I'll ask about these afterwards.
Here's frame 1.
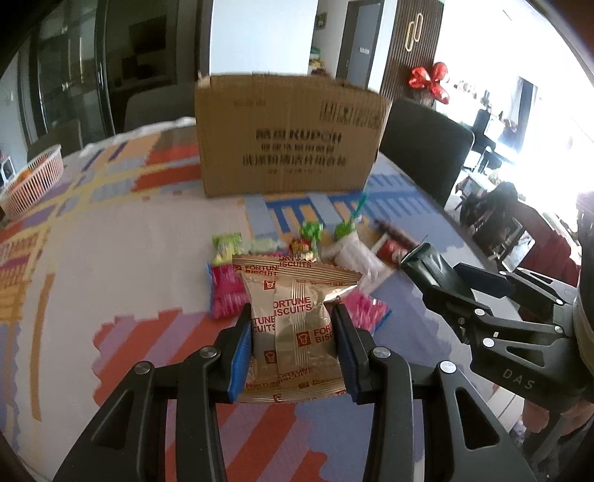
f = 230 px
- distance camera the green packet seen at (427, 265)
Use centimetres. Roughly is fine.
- About 15 cm.
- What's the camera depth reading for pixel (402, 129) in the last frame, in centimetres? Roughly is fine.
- About 66 cm.
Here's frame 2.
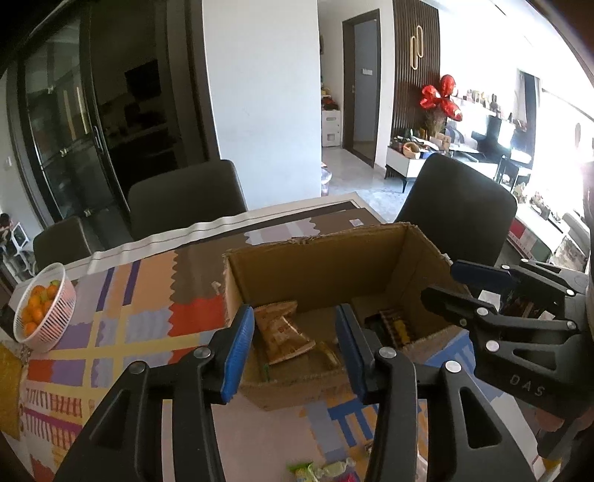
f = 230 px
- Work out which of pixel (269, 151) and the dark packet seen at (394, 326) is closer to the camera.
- The dark packet seen at (394, 326).
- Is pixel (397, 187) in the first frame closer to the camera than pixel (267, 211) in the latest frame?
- Yep.
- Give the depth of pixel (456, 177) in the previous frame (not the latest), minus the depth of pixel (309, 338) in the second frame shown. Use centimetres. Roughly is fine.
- 24 cm.
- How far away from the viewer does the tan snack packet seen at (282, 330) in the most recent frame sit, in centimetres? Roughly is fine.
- About 27 cm.
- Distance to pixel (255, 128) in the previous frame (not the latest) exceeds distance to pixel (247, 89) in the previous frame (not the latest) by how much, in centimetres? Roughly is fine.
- About 4 cm.
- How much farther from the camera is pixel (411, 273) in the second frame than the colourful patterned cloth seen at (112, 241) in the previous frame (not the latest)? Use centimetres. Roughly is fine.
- 6 cm.
